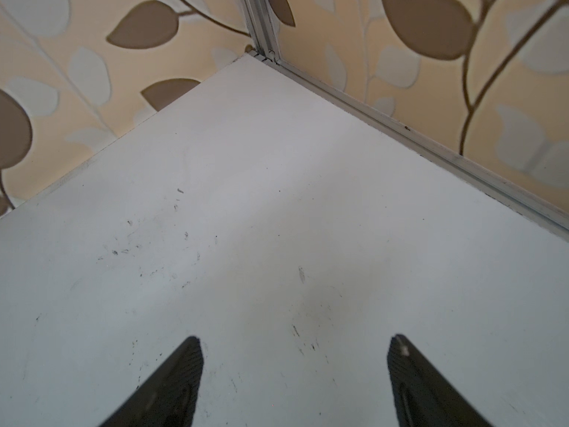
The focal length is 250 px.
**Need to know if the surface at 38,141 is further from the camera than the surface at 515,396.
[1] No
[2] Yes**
[2]

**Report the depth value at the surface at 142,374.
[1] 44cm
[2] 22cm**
[2]

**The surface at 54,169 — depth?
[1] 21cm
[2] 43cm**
[2]

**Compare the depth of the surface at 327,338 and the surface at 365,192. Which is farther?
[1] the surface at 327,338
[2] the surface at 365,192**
[2]

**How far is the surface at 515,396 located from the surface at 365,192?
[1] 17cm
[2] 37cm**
[1]

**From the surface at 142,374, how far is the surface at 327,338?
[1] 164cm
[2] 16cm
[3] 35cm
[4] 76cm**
[2]

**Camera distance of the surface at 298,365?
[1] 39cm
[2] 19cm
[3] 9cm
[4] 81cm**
[2]

